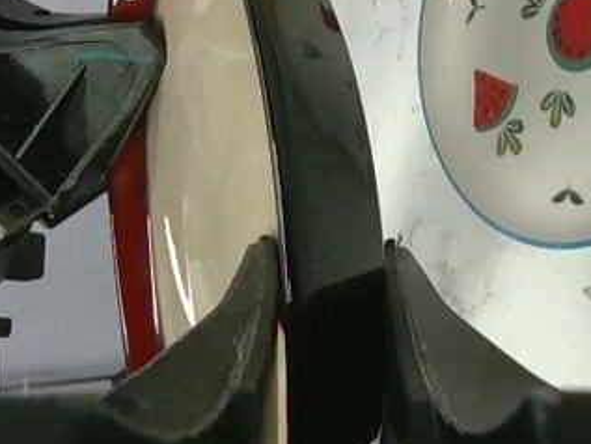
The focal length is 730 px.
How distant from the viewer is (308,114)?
11.4cm

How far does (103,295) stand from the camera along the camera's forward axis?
2.687ft

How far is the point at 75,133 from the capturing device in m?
0.269

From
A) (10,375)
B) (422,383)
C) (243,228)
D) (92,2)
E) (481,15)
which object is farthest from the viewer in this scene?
(10,375)

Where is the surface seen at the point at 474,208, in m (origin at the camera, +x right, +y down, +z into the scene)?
(0.092, -0.007, 0.372)

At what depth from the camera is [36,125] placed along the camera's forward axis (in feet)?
0.877

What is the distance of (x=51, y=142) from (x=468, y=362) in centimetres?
22.0

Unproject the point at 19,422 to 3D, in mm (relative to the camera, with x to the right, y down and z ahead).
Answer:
(-13, 9, 35)

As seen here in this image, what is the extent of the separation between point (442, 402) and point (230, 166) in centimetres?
14.3

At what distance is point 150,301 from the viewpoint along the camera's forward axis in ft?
0.941

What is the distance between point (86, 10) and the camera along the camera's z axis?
637 mm

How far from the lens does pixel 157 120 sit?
0.261 m

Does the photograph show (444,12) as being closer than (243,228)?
No

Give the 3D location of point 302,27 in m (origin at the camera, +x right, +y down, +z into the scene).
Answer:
(0.001, -0.033, 0.120)

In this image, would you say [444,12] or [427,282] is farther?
[444,12]

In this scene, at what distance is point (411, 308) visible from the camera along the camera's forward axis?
10.4cm

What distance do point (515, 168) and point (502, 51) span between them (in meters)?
0.063

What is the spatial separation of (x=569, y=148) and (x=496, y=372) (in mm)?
269

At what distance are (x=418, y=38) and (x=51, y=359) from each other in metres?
0.601

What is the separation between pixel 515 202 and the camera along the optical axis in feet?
1.164

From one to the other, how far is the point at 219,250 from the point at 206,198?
1.8cm

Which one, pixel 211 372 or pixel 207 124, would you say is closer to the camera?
pixel 211 372

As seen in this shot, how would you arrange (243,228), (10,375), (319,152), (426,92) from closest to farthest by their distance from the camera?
(319,152) → (243,228) → (426,92) → (10,375)
